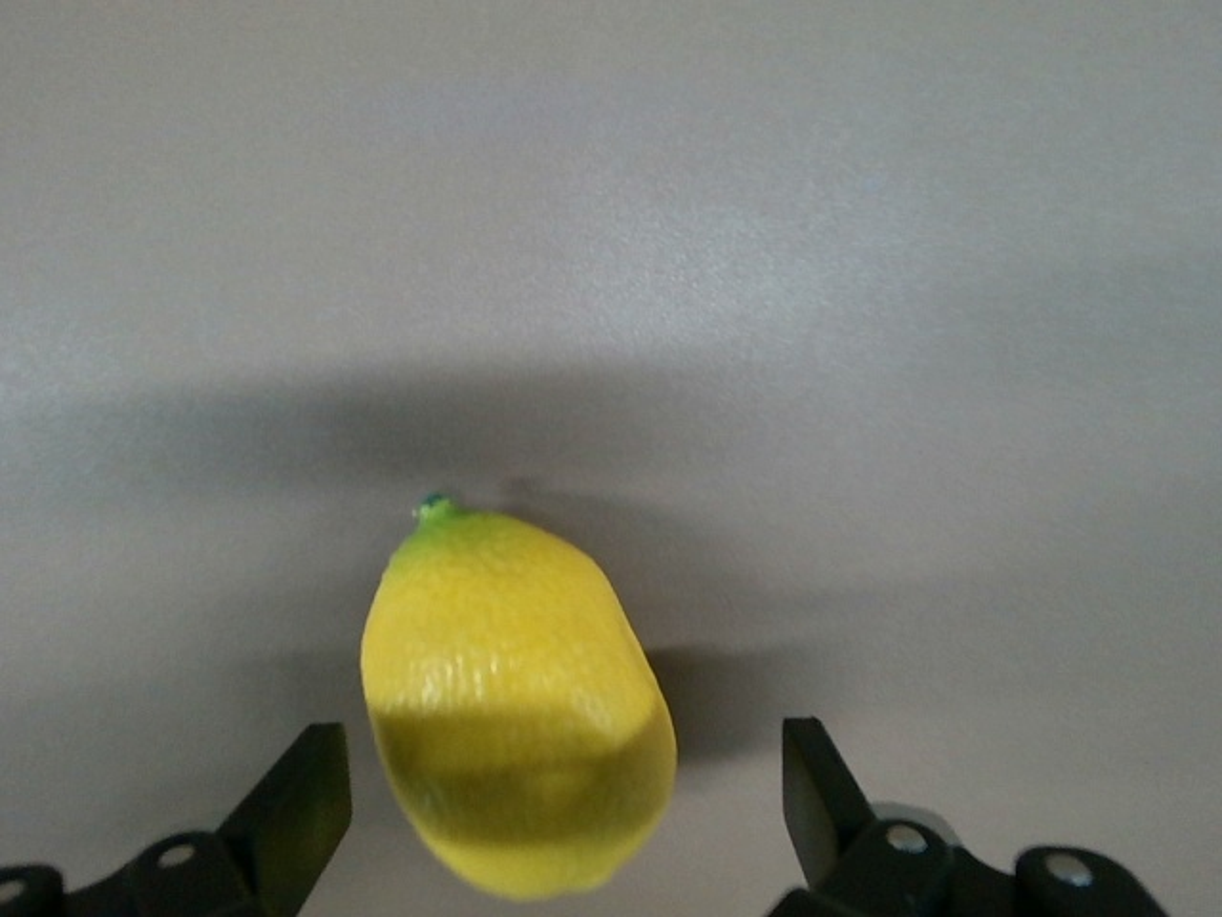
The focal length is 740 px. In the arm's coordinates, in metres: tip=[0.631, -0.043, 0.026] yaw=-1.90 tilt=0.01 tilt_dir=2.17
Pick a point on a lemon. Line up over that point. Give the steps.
Lemon: at (518, 700)
Going straight down, the gripper lands at: (567, 730)
Gap right in the image ≈ -0.008 m
Gap up in the image ≈ 0.015 m
Image right, in the arm's axes = (cos(yaw), sin(yaw)) = (cos(-1.90), sin(-1.90)) = (-0.323, -0.946)
Image up, in the arm's axes = (-sin(yaw), cos(yaw)) = (0.946, -0.323)
Move = gap right × image right + gap up × image up = -0.008 × (-0.323, -0.946) + 0.015 × (0.946, -0.323) = (0.017, 0.003) m
Target = tip + move = (0.631, -0.043) + (0.017, 0.003) = (0.648, -0.040) m
Length of the move = √(0.017² + 0.003²) = 0.017 m
Lined up before moving (within 0.02 m)? 0.017 < 0.02, so yes
